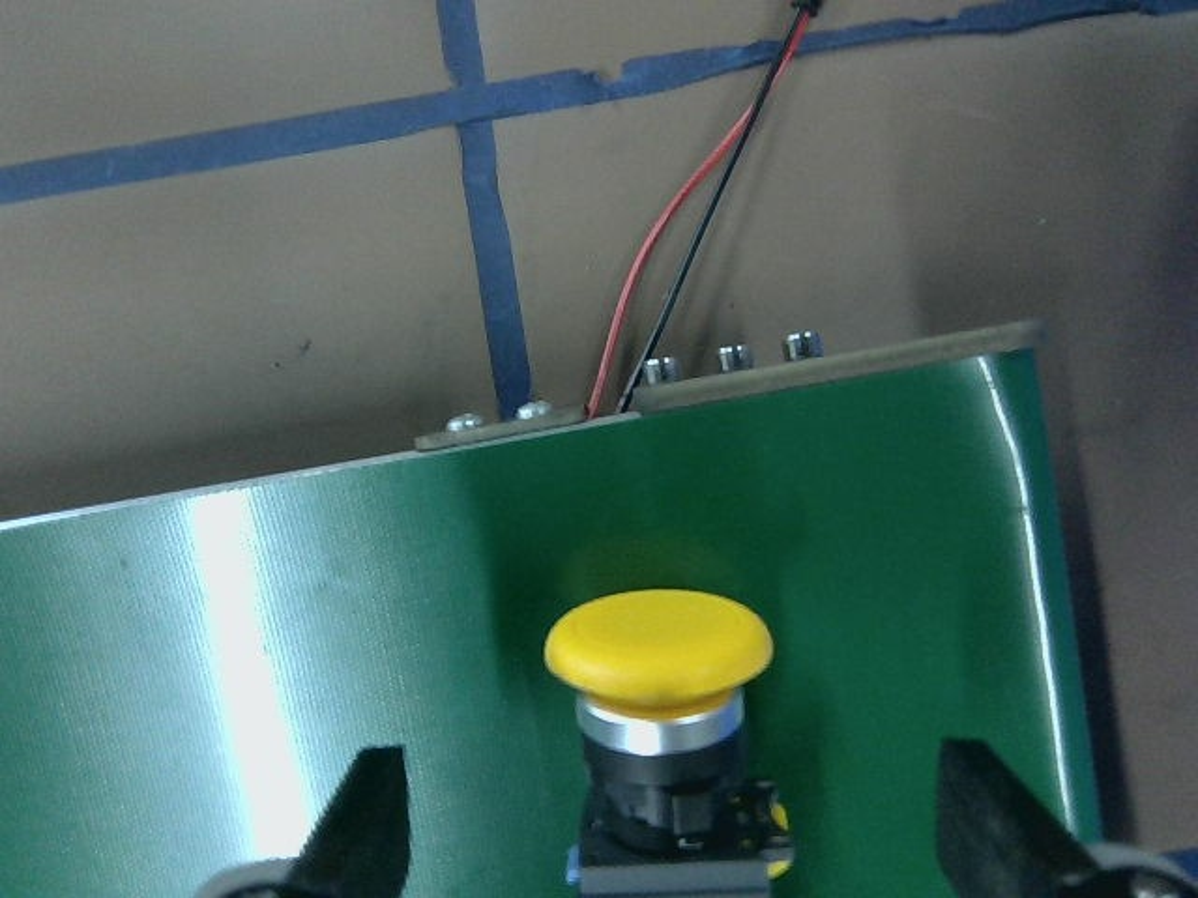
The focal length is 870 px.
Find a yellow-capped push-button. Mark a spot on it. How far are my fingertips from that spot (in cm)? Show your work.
Where the fingertips would meet: at (666, 762), depth: about 16.0 cm
Yellow-capped push-button: at (650, 653), depth: about 15.6 cm
Ahead = object depth - fingertip depth = 15.6 - 16.0 = -0.4 cm
Right of the fingertips: about -0.3 cm
Down from the fingertips: about -2.1 cm
Distance = sqrt(ahead^2 + right^2 + down^2) = sqrt((-0.4)^2 + (-0.3)^2 + (-2.1)^2) = 2.2 cm
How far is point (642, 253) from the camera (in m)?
0.236
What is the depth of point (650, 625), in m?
0.163
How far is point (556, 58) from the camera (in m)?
0.234
